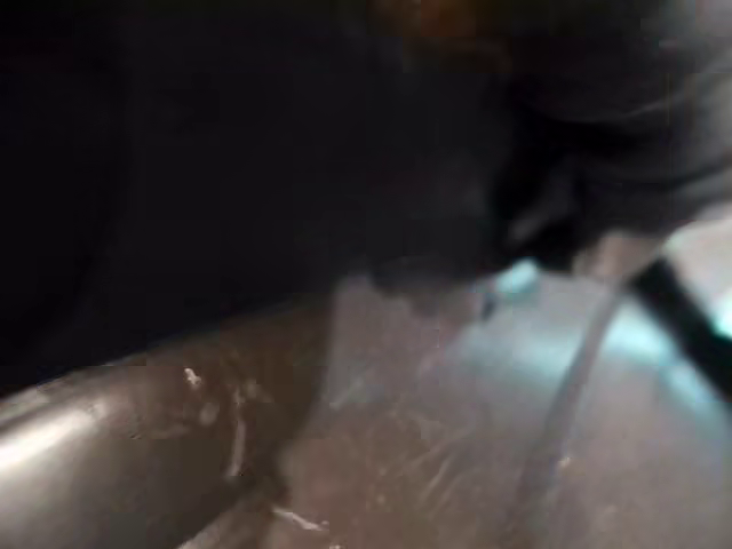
**Question:** In this photo, does the spot at column 660, row 237 lie less than 0.067 metres from the point the shot was taken from? (yes/no)
**Answer:** no

**Question:** If you measured straight from the spot at column 660, row 237 to the spot at column 45, row 386 with a ruler, what would you get? A rough figure will do.
**Answer:** 0.24 metres

**Question:** Guess how far the spot at column 45, row 386 is from the lens. A rough figure will do.
**Answer:** 0.10 metres

**Question:** Depth reading at the spot at column 466, row 167? A rough figure will do.
**Answer:** 0.15 metres

